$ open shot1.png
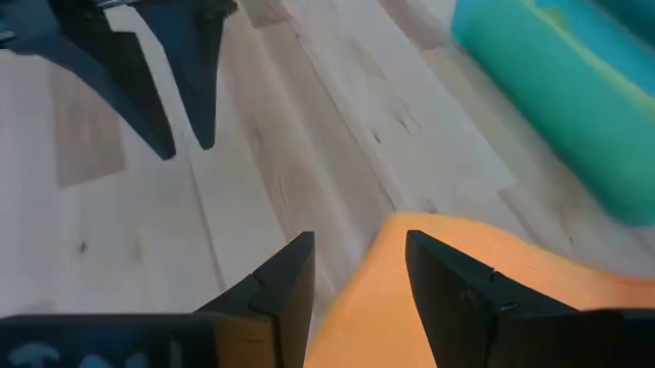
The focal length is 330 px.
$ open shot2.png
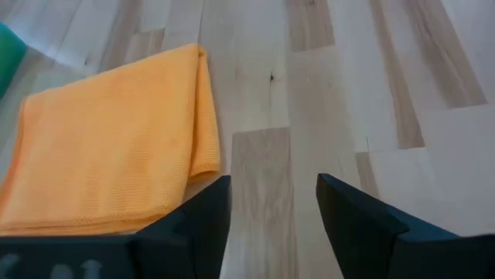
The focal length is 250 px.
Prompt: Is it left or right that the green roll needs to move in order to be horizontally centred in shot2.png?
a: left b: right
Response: b

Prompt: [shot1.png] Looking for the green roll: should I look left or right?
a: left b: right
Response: b

